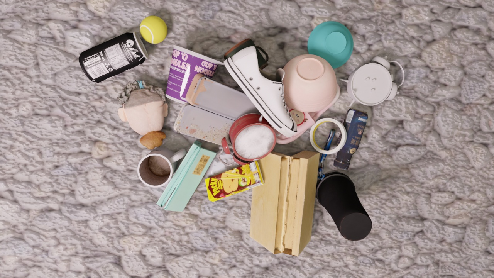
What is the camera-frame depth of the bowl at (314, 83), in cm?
86.5
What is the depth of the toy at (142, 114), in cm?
88.8
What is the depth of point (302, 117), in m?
0.890
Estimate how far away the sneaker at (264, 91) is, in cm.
82.1
